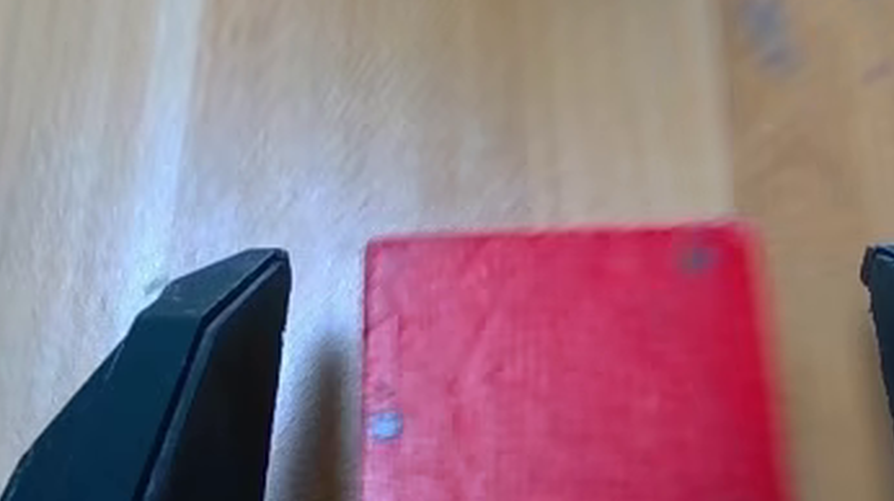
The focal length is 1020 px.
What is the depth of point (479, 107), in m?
0.154
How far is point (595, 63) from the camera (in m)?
0.156
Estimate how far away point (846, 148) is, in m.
0.149
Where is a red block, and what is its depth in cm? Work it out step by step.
Location: (580, 491)
Endpoints: (364, 449), (782, 432)
Span in pixels = sqrt((782 - 364)^2 + (449 - 432)^2) = 418 px
True span: about 4.0 cm
Distance = focal length * true span / span in pixels = 1020 * 4.0 / 418 = 9.8 cm
